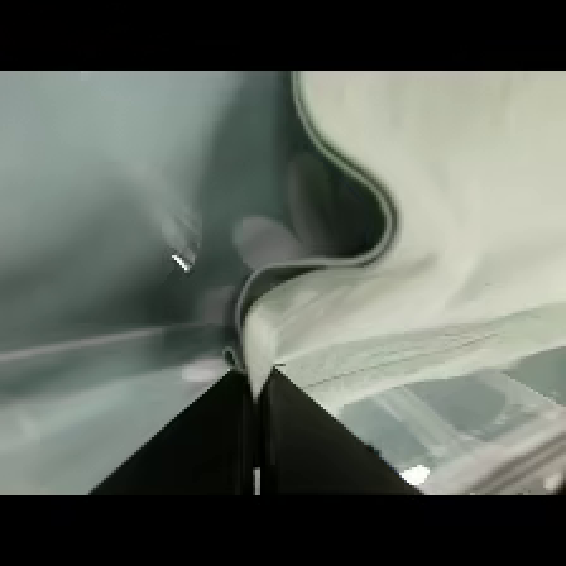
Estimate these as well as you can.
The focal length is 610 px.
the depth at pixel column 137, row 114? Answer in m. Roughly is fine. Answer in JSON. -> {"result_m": 0.12}
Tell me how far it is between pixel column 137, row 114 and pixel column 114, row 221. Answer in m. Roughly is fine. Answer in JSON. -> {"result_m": 0.02}
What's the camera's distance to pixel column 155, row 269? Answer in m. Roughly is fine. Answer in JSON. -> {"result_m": 0.14}
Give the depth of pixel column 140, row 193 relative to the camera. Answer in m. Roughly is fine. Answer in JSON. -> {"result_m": 0.13}
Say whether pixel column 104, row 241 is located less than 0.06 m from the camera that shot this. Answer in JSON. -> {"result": false}
